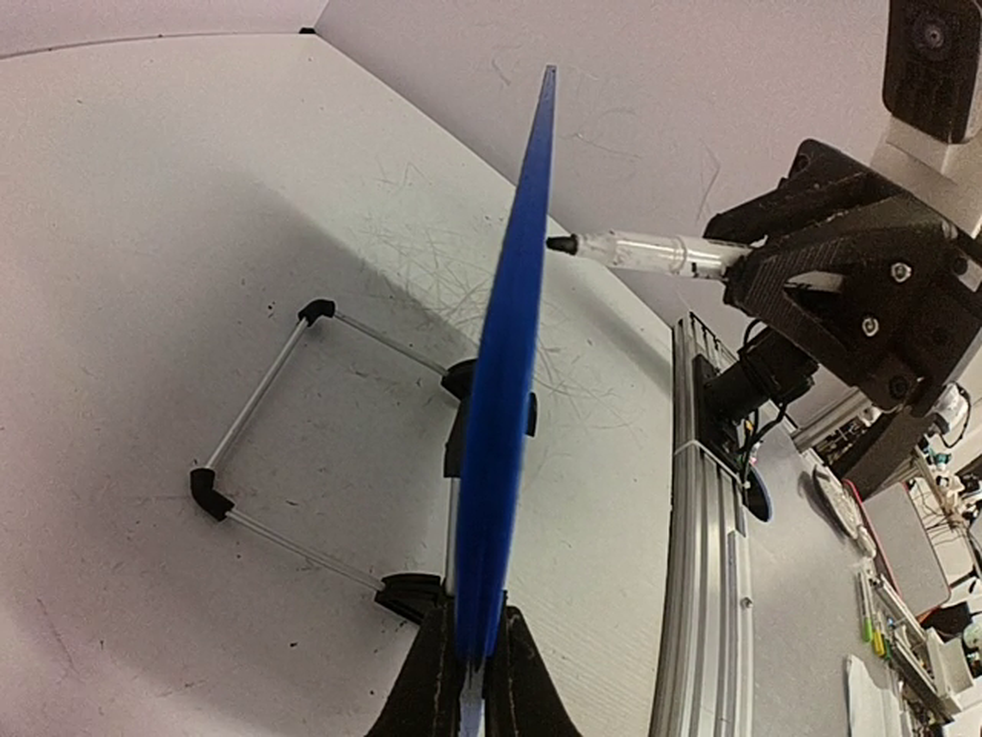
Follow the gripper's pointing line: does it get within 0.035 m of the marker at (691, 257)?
no
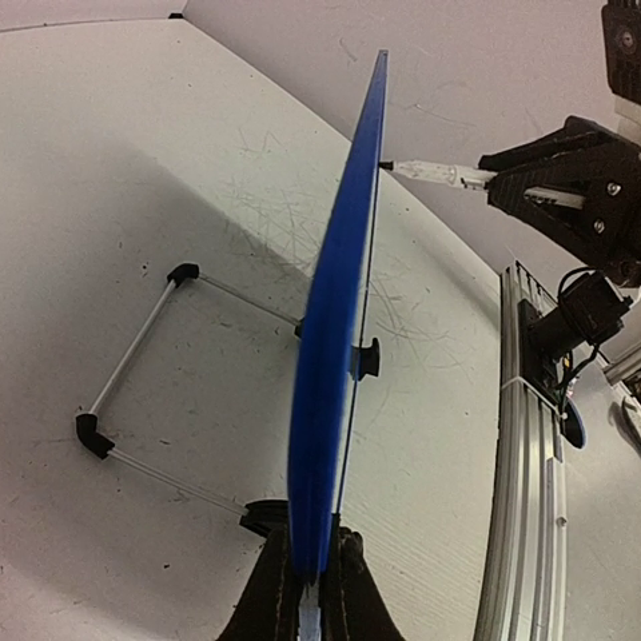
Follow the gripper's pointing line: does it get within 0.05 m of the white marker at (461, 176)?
no
